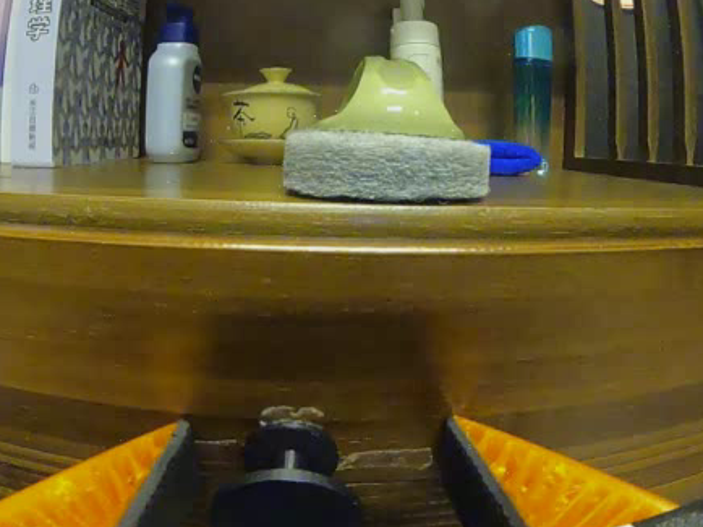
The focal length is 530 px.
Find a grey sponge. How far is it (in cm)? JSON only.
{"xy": [350, 166], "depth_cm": 17.3}
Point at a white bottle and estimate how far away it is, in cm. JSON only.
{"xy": [177, 60], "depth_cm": 37.5}
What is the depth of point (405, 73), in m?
0.194
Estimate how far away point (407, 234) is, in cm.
15.9
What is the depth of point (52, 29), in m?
0.297
